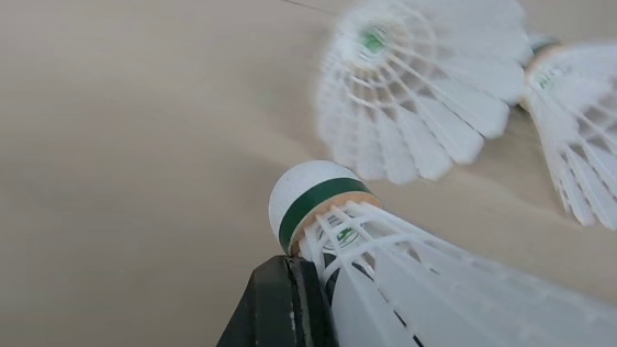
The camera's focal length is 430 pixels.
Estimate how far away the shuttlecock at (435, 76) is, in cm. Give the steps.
True size ≈ 7.7 cm
Endpoints: (322, 59), (521, 89)
Size in pixels = √((521 - 322)² + (89 - 59)²) = 201 px
Depth = focal length · true size / size in pixels = 430 · 7.7 / 201 = 16.5 cm
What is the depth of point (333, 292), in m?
0.077
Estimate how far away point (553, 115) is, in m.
0.146
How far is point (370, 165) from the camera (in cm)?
14.6
